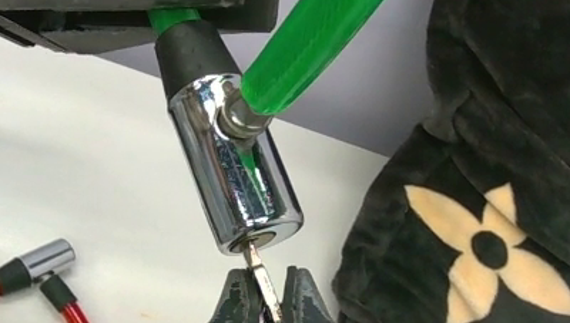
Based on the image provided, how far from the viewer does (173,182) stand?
23.32 inches

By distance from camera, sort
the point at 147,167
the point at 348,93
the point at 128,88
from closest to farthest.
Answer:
the point at 147,167, the point at 128,88, the point at 348,93

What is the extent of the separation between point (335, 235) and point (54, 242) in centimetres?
29.3

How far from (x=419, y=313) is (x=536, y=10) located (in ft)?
0.899

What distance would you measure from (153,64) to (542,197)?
0.418 metres

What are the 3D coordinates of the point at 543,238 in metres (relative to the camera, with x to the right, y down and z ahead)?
(0.215, 0.064, 0.509)

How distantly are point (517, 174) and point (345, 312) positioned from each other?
7.48 inches

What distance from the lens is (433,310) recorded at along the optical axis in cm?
53.2

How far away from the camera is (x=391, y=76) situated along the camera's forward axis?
2.390 feet

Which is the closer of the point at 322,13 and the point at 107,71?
the point at 322,13

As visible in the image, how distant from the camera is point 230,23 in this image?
0.169m

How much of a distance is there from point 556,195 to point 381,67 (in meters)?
0.278

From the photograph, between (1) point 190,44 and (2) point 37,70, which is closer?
(1) point 190,44

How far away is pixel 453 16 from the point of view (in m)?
0.571

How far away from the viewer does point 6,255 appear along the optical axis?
0.467 meters

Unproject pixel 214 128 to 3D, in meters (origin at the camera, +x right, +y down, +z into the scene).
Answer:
(-0.017, -0.007, 0.146)

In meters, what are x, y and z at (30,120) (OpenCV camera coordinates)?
(-0.229, -0.037, 0.557)

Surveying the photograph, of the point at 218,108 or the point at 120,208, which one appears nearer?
the point at 218,108

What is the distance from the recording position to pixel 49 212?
0.508m

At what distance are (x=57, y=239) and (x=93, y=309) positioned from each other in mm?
61

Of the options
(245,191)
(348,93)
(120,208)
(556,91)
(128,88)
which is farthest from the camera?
(348,93)

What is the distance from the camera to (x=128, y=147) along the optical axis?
1.943 ft

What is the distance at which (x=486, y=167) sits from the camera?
1.763 feet
